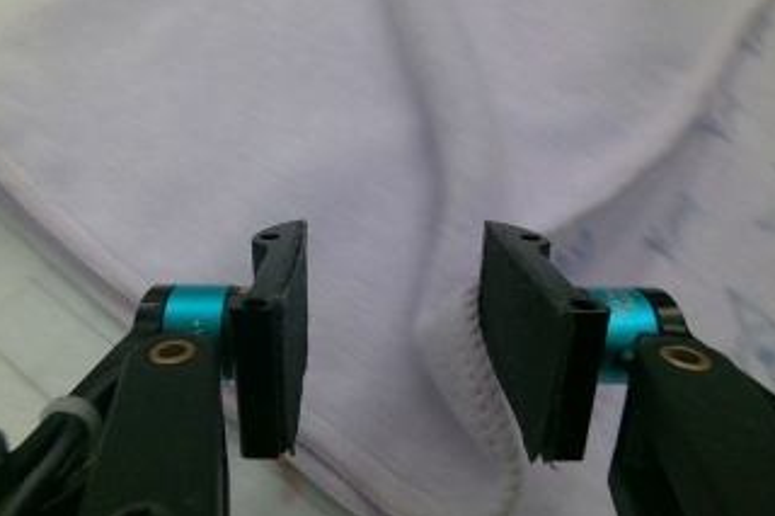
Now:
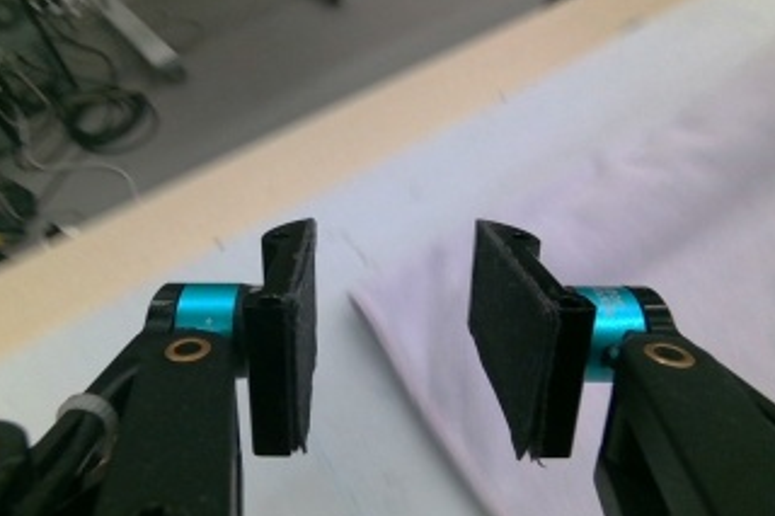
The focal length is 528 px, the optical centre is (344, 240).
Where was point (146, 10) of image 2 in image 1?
out of view
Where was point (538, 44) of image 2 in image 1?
out of view
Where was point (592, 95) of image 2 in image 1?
out of view
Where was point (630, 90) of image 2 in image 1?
out of view
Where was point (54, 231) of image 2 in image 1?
out of view
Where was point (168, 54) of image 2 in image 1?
out of view
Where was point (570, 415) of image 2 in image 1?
on the gripper
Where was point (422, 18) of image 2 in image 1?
out of view
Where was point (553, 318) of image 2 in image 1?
on the gripper
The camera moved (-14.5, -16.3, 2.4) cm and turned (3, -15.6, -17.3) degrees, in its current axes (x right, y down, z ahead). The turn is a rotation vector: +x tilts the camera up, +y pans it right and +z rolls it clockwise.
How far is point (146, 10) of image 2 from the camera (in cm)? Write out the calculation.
In image 1: out of view, so can't triangulate
Estimated depth ≈ 165.6 cm
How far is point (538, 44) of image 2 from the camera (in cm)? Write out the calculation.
In image 1: out of view, so can't triangulate
Estimated depth ≈ 39.2 cm
